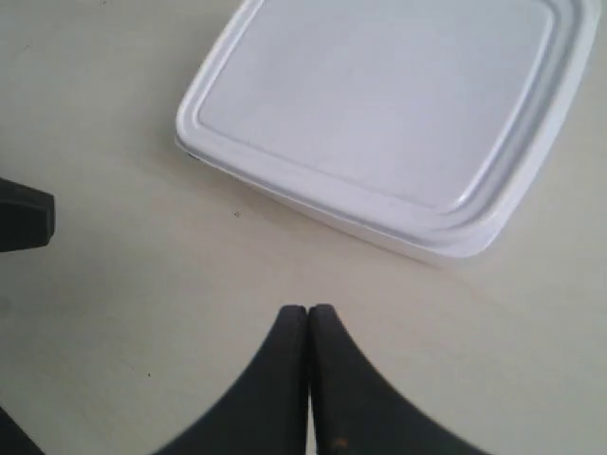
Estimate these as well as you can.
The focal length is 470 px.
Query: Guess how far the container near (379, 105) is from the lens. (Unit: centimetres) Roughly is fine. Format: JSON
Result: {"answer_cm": 28}
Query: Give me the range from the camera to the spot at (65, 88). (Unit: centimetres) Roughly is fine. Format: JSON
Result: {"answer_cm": 46}
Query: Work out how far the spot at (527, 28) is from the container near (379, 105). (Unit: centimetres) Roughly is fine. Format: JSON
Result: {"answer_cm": 9}
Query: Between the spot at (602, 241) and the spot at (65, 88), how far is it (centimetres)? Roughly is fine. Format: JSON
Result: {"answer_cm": 46}
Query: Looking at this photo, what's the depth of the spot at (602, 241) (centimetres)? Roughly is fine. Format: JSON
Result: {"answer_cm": 22}
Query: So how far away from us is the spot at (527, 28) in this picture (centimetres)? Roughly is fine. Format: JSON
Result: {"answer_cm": 26}
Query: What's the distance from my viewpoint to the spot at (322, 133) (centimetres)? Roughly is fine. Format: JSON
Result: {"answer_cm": 29}
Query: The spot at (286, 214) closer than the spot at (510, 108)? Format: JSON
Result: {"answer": false}
